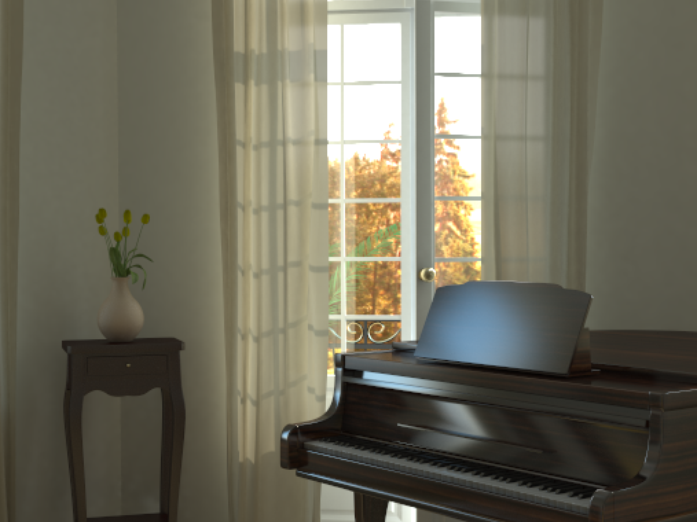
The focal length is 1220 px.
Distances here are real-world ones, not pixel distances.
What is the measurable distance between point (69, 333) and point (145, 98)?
1.18 meters

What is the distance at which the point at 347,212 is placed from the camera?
19.9 ft

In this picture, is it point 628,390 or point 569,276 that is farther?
point 569,276

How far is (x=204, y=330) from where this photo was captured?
5.83 metres

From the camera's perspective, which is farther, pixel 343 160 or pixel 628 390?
pixel 343 160

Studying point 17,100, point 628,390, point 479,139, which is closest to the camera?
point 628,390

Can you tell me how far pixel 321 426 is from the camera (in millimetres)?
4454

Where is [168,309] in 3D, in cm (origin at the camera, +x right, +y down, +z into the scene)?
(-87, 24, 585)

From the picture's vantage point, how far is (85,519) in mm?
5378

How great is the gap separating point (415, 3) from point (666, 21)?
1.13 m

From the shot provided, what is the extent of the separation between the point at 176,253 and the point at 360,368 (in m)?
1.71

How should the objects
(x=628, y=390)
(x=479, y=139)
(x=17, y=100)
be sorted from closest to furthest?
(x=628, y=390) → (x=17, y=100) → (x=479, y=139)

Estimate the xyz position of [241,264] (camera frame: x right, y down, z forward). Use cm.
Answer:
(-50, 2, 562)

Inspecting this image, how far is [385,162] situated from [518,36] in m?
0.97

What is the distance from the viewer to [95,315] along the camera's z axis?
5808 millimetres

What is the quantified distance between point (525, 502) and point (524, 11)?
263 centimetres

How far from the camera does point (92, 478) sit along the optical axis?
581 cm

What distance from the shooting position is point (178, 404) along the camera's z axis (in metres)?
5.46

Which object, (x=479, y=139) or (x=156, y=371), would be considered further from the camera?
(x=479, y=139)

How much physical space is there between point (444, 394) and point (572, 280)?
1.55 meters

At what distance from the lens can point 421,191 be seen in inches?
223

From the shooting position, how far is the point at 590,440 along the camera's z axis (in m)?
3.59

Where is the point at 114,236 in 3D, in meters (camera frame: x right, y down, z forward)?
(-1.07, -0.11, 5.55)
